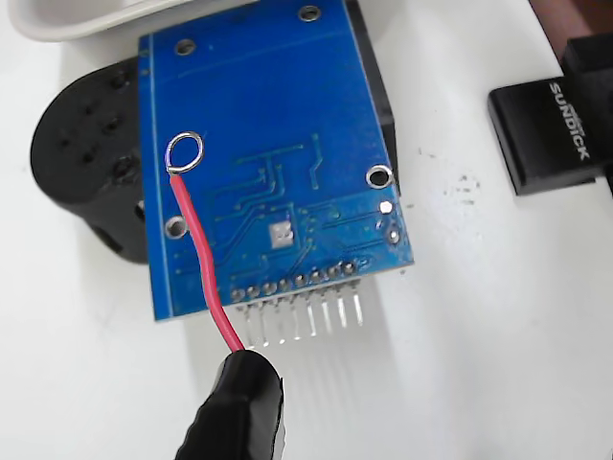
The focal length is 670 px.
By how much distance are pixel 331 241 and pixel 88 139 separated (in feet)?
0.373

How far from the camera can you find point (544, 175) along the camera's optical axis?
280 millimetres

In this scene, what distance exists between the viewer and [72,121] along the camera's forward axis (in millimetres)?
259

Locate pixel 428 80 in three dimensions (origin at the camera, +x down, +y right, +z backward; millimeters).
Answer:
(-77, 52, -322)

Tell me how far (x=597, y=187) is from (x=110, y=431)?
0.846ft

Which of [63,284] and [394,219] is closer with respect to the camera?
[394,219]

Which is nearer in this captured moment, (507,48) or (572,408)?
(572,408)

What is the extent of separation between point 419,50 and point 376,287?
12.7 centimetres

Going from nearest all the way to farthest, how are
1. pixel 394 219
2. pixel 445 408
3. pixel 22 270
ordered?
pixel 394 219, pixel 445 408, pixel 22 270

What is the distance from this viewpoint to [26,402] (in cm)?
29.4

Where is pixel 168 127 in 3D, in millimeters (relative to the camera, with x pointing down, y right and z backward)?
(-39, -59, -241)

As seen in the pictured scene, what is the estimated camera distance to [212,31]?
0.257 metres

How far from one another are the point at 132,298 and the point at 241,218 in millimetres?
111

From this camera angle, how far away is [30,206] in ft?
1.097

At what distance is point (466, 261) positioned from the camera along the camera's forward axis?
287 mm

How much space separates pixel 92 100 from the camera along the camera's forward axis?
0.857ft

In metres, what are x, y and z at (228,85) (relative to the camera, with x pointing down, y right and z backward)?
(-0.056, -0.036, -0.244)

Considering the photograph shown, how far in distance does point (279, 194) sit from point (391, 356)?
0.095 m

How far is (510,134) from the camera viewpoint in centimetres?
29.0

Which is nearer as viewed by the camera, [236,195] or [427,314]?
[236,195]

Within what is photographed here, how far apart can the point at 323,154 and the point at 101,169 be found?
9.0 centimetres

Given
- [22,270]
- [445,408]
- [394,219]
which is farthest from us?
[22,270]

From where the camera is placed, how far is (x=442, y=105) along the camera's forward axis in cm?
31.5
